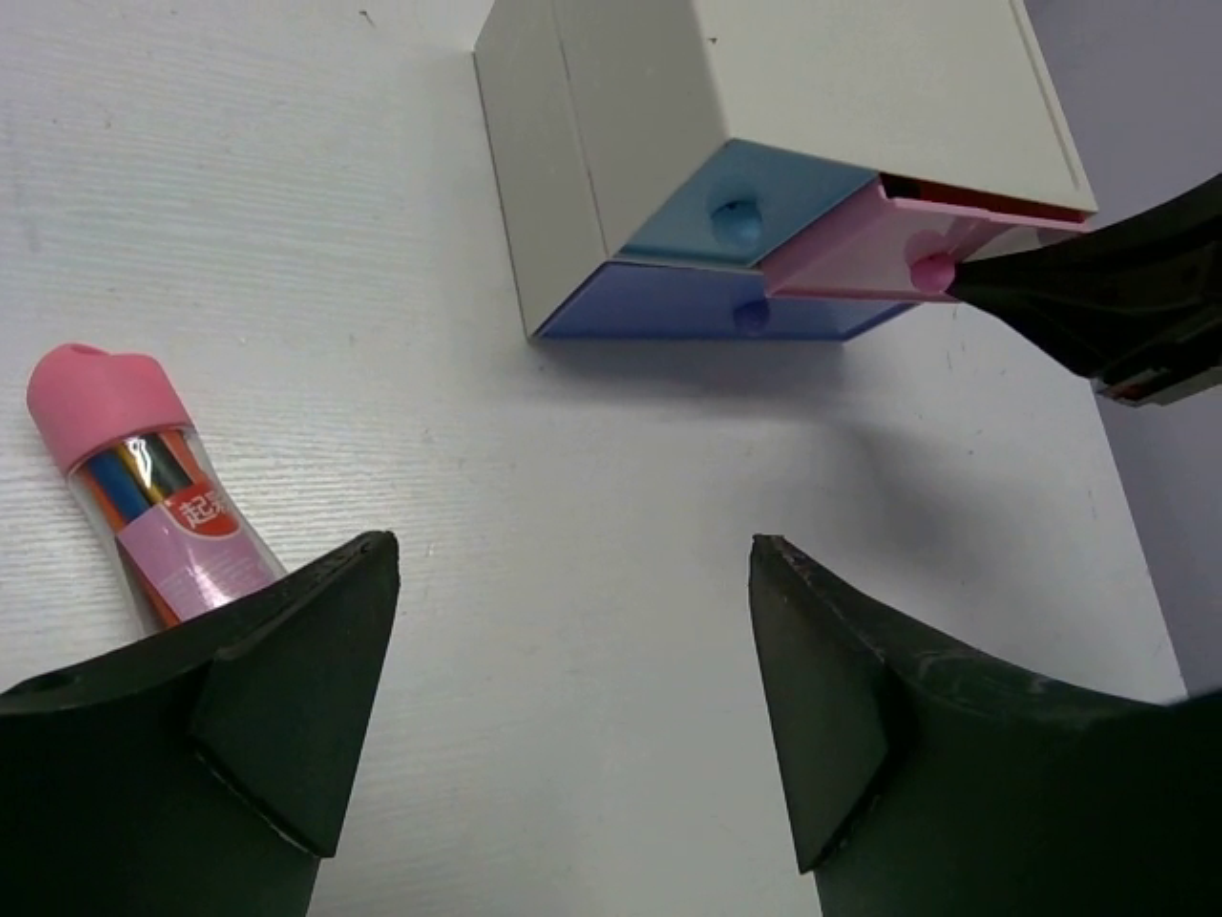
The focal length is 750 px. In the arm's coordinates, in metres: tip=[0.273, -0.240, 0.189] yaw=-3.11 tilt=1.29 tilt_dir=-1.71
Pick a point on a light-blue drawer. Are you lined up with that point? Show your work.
Light-blue drawer: at (736, 201)
Going straight down, the gripper lands at: (351, 643)
Gap right in the image ≈ 0.089 m
Gap up in the image ≈ 0.151 m
Image right, in the arm's axes = (cos(yaw), sin(yaw)) = (cos(-3.11), sin(-3.11)) = (-1.000, -0.032)
Image up, in the arm's axes = (-sin(yaw), cos(yaw)) = (0.032, -1.000)
Move = gap right × image right + gap up × image up = 0.089 × (-1.000, -0.032) + 0.151 × (0.032, -1.000) = (-0.084, -0.154) m
New position = tip + move = (0.273, -0.240) + (-0.084, -0.154) = (0.189, -0.394) m
Length of the move = √((-0.084)² + (-0.154)²) = 0.175 m
Lined up (within 0.02 m)? 0.175 ≥ 0.02, so no
